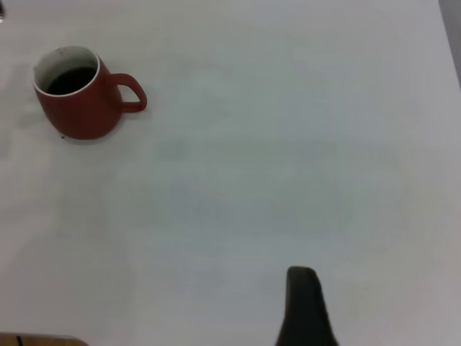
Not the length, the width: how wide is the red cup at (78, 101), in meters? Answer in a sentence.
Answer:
A gripper closing on the red cup at (78, 101) needs an opening of about 0.094 meters.
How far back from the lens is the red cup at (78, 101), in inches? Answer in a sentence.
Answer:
The red cup at (78, 101) sits 19.9 inches from the camera.
